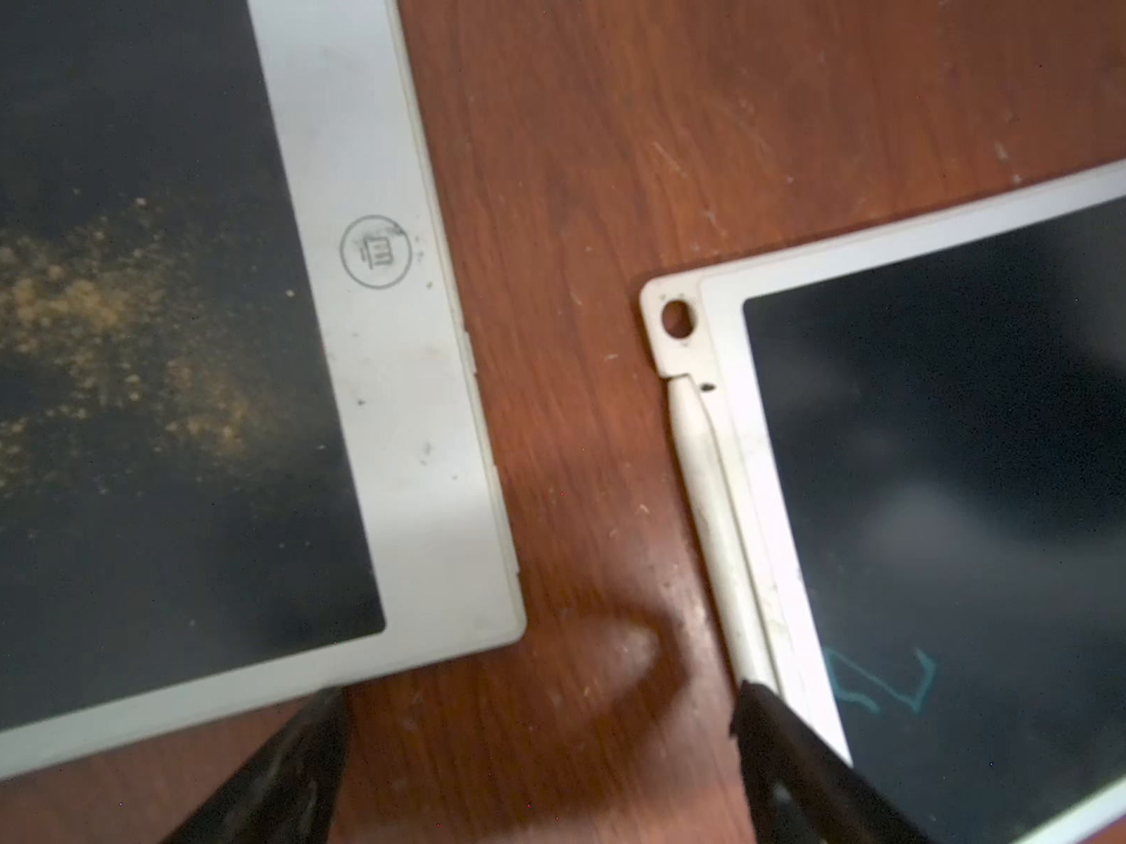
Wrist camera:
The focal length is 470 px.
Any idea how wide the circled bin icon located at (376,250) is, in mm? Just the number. 14
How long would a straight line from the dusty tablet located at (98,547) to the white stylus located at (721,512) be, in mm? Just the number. 122
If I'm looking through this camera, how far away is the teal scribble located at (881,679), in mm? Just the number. 110
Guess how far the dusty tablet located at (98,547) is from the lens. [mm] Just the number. 88
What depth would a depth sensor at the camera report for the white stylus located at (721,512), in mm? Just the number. 103
